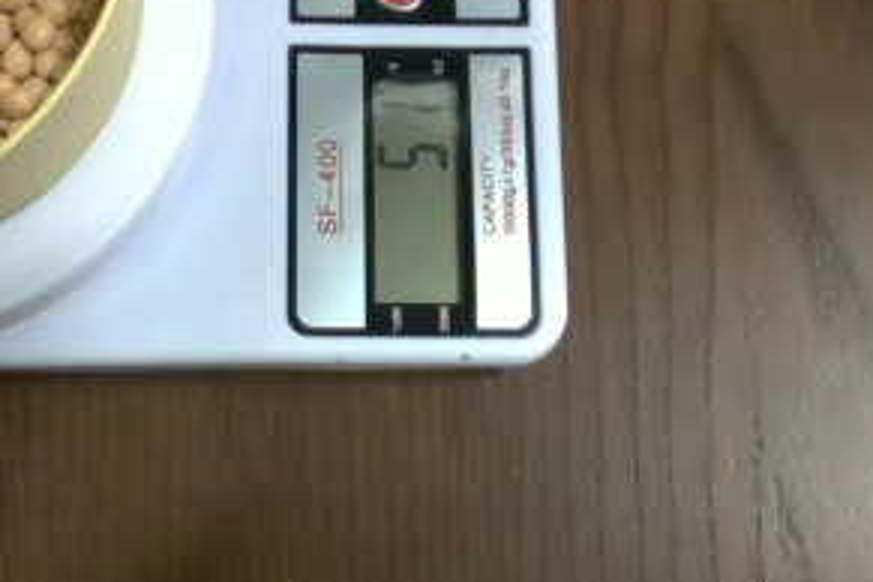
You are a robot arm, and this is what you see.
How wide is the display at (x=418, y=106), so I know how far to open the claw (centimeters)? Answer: about 1.9 cm
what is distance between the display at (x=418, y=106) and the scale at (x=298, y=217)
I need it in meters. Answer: about 0.038 m
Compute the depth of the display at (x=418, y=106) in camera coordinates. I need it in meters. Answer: about 0.221 m
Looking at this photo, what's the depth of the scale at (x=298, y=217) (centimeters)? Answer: about 21.6 cm
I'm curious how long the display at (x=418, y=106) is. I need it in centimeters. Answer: about 5.2 cm
